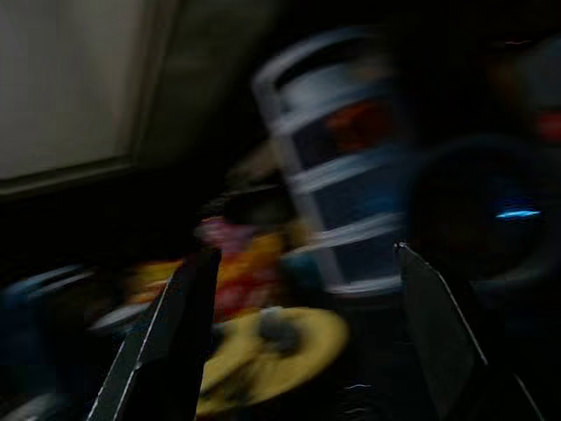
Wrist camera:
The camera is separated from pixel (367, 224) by 56.4 cm.
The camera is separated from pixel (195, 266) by 8.9 cm.
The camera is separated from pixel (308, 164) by 59.5 cm.
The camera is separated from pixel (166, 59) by 76.2 cm.
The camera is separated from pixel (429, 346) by 8.6 cm.
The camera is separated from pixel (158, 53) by 73.7 cm.
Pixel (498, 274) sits 34.4 cm from the camera.
